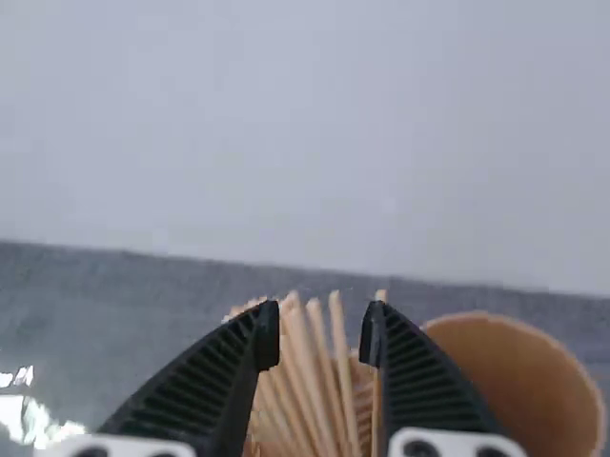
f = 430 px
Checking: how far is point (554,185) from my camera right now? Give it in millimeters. About 364 millimeters.
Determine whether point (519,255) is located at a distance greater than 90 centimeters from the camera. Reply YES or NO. NO
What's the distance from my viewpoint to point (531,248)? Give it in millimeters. Looks like 408 millimeters.
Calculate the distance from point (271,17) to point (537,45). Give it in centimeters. 19 centimeters or so.
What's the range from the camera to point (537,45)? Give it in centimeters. 30 centimeters.
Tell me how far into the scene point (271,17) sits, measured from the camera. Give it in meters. Looks like 0.32 meters.
